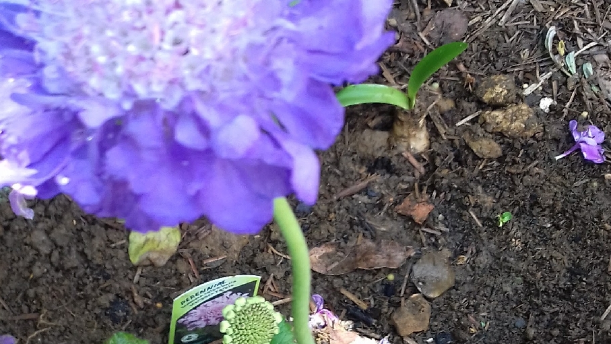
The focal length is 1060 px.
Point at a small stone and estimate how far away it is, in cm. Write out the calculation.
Location: (512, 121)
Opposite edges: (479, 119), (539, 123)
Span in the image = √((539 − 479)² + (123 − 119)²) = 60 px
Real span ≈ 3.1 cm
Distance from the camera = focal length × real span / span in the image = 1060 × 3.1 / 60 = 54.8 cm
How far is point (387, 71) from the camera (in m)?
0.557
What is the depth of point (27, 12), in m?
0.330
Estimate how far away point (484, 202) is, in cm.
54.1
